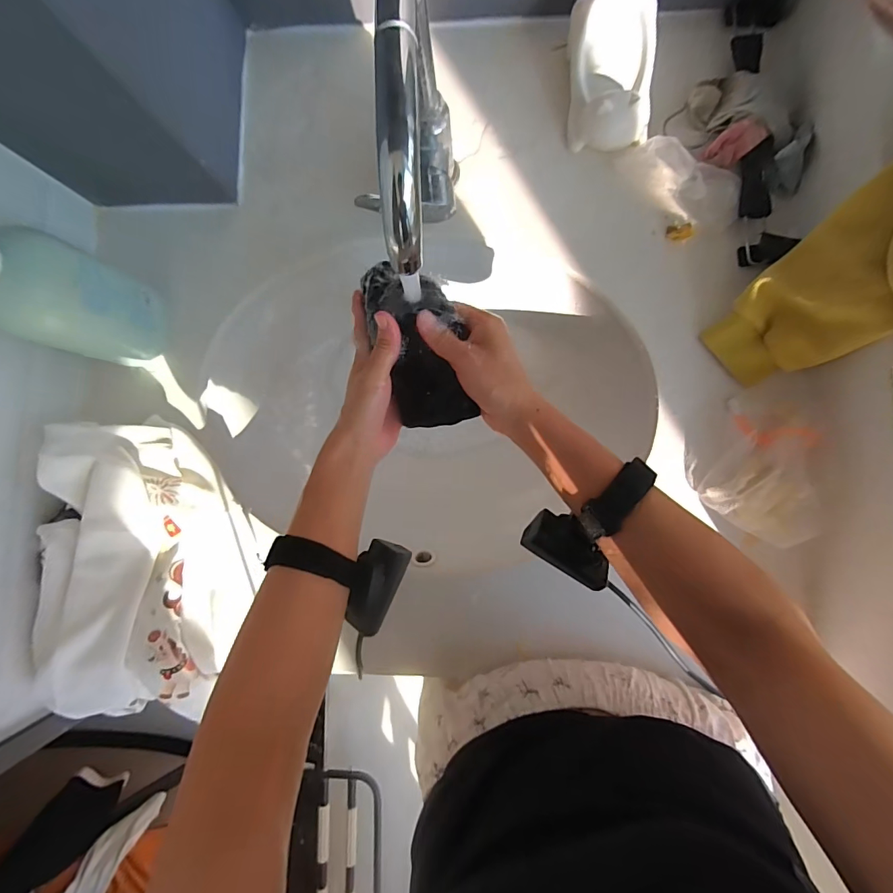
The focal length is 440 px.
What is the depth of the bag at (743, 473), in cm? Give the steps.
Opposite edges: (751, 402), (751, 536)
Actual size ≈ 12.7 cm
Size in pixels = 536 − 402 = 134 px
Depth = focal length × actual size / size in pixels = 440 × 12.7 / 134 = 41.7 cm
